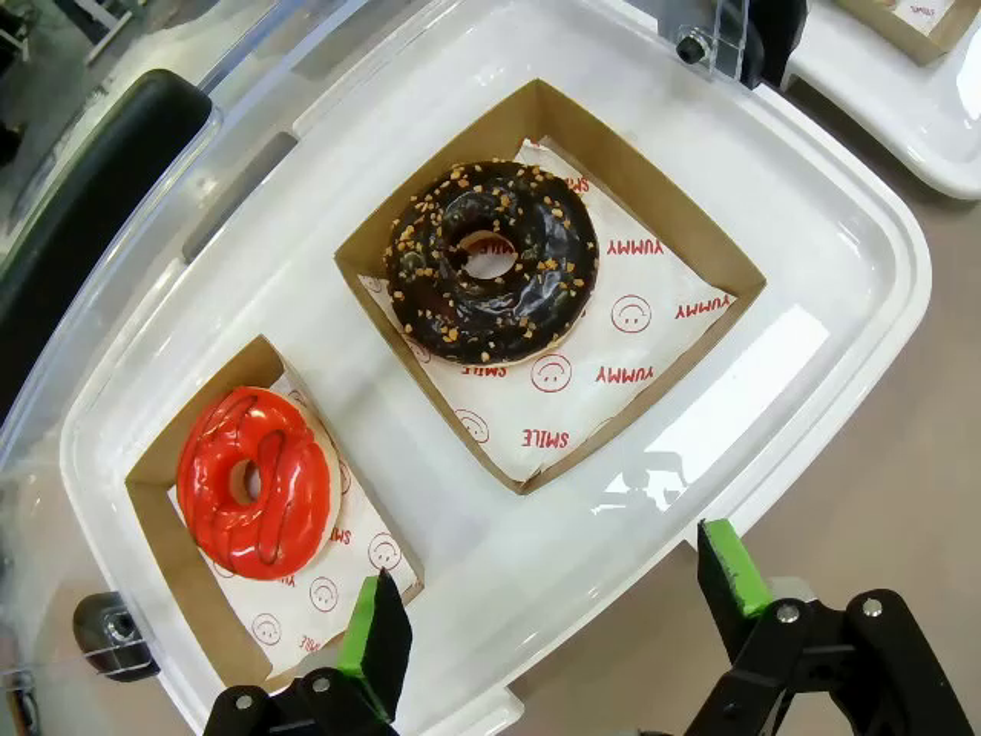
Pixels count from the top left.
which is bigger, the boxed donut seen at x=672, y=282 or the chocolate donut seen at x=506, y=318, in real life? the boxed donut
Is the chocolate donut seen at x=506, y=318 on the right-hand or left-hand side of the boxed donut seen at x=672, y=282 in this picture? left
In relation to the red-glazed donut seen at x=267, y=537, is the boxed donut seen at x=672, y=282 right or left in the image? right
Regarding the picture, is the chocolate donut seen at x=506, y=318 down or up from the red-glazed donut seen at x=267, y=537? up
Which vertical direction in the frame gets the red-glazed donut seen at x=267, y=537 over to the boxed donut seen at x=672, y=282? up
